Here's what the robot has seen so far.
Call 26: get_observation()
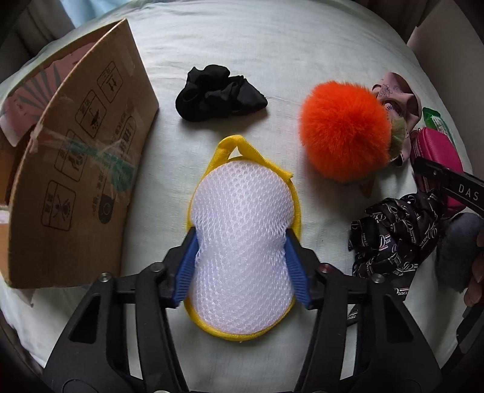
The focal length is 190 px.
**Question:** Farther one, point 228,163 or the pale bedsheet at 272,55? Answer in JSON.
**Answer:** {"result": "pale bedsheet at 272,55"}

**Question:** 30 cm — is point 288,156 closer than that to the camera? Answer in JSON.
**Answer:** {"result": true}

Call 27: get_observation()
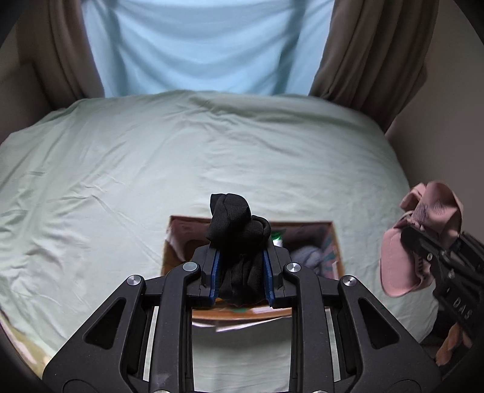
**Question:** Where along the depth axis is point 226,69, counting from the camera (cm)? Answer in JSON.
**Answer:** {"result_cm": 81.8}

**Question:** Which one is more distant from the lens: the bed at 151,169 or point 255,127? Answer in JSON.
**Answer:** {"result": "point 255,127"}

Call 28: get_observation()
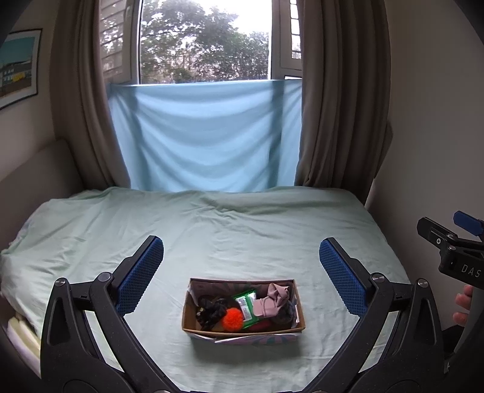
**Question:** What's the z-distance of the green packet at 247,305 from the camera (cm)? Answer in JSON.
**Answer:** {"result_cm": 44.0}

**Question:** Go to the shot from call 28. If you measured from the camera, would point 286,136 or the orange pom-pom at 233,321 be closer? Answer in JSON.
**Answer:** {"result": "orange pom-pom at 233,321"}

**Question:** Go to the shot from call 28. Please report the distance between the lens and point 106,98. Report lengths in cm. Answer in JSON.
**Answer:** {"result_cm": 81.4}

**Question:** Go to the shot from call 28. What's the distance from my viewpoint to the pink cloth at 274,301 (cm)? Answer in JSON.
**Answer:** {"result_cm": 42.8}

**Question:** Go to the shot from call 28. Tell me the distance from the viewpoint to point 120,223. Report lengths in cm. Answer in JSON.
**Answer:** {"result_cm": 80.2}

